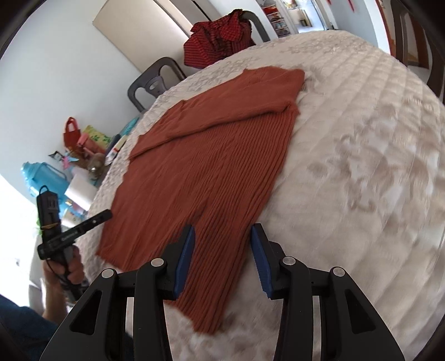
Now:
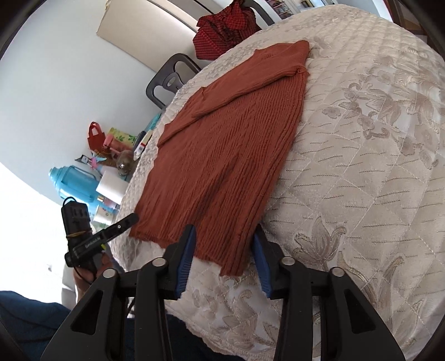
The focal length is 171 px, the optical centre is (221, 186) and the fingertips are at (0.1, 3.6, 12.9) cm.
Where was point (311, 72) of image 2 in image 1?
[302, 111]
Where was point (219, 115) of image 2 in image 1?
[193, 142]
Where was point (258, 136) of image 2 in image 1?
[232, 183]
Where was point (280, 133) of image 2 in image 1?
[256, 185]
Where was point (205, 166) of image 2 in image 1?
[172, 203]
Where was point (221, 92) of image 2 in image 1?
[200, 114]
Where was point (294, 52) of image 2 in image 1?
[286, 83]
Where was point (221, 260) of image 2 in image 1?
[185, 311]
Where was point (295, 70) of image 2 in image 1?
[284, 107]
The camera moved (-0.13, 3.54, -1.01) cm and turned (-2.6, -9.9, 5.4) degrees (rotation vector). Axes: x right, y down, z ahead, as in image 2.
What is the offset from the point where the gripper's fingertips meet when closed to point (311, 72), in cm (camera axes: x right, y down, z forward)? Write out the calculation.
Same point in image 1: (302, 111)
Lens distortion: too large to triangulate
Depth ≈ 14.4 cm
Right of the camera ≈ 10.4 cm
Down from the camera ≈ -13.1 cm
Offset = (right, down, depth) − fingertips = (10.4, -13.1, 14.4) − (0.1, 3.6, 12.9) = (10.3, -16.7, 1.5) cm
If I closed now, would that point be between the fingertips? no
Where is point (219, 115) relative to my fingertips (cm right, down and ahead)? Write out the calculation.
Same point in image 1: (193, 142)
Lens distortion: too large to triangulate
Depth ≈ 23.1 cm
Right of the camera ≈ -0.3 cm
Down from the camera ≈ -10.2 cm
Offset = (right, down, depth) − fingertips = (-0.3, -10.2, 23.1) − (0.1, 3.6, 12.9) = (-0.4, -13.8, 10.2) cm
If I closed now, would that point be between the fingertips? no
